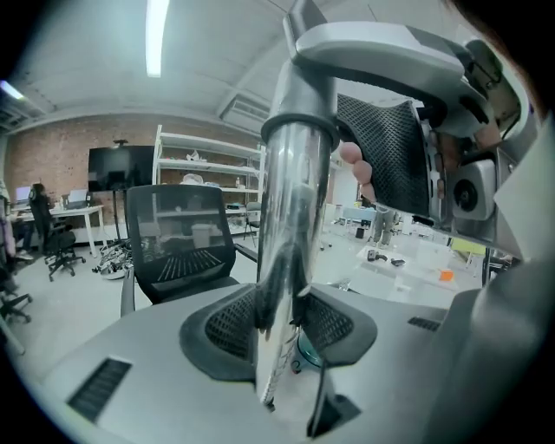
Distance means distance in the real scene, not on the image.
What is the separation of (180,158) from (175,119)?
36.21 inches

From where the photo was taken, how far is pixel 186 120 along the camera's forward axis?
2152mm

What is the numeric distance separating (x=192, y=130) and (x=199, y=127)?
0.184 metres

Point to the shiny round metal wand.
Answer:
(290, 217)

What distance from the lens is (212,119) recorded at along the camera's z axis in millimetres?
2402

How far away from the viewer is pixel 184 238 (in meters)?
0.559

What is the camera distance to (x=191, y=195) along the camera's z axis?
61.3 centimetres

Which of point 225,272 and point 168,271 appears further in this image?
point 225,272

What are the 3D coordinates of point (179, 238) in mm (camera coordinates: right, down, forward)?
(-453, 83, 543)

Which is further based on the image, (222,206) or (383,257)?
(383,257)

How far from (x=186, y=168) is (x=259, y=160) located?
1.867 metres

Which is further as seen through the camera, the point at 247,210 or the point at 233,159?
the point at 233,159

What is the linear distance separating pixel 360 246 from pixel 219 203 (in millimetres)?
3212

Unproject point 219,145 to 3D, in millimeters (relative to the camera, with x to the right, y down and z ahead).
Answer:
(-1092, -1474, 2264)

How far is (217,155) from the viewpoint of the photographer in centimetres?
274.9

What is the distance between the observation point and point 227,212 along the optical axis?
2630 mm

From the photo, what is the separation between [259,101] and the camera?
2.218 metres

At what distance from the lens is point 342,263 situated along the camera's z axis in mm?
1994
